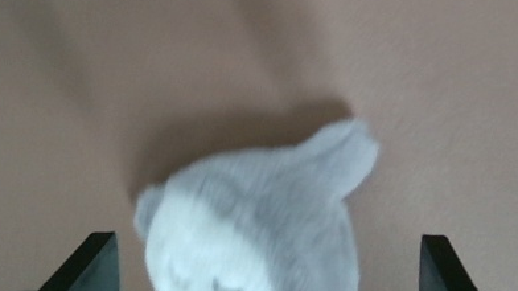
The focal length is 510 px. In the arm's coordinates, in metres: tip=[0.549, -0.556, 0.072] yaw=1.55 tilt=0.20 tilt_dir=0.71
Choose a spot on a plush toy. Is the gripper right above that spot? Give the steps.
Plush toy: at (255, 270)
Where the gripper would land: (265, 233)
Error right in the image: about -0.005 m
Error up in the image: about -0.010 m
Image right, in the arm's axes = (cos(yaw), sin(yaw)) = (cos(1.55), sin(1.55)) = (0.021, 1.000)
Image up, in the arm's axes = (-sin(yaw), cos(yaw)) = (-1.000, 0.021)
Move = error right * image right + error up * image up = -0.005 * (0.021, 1.000) + (-0.010) * (-1.000, 0.021) = (0.010, -0.005) m
Target = tip + move = (0.549, -0.556) + (0.010, -0.005) = (0.559, -0.561) m
Length of the move = sqrt(0.010^2 + (-0.005)^2) = 0.011 m
Lined up (within 0.02 m)? 0.011 < 0.02, so yes
